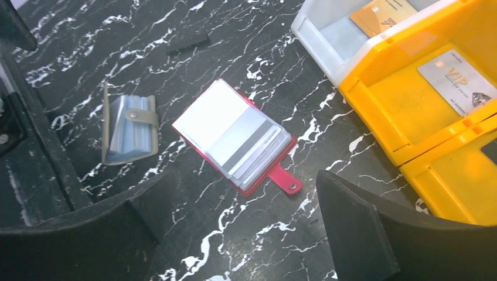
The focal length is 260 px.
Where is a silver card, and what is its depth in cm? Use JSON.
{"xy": [460, 82], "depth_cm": 31.5}
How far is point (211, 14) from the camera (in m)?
0.452
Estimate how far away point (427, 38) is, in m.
0.296
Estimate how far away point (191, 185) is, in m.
0.359
